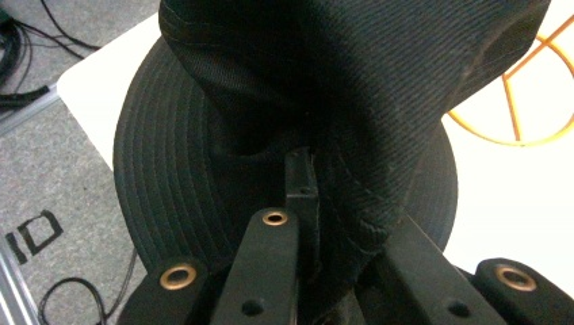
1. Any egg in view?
No
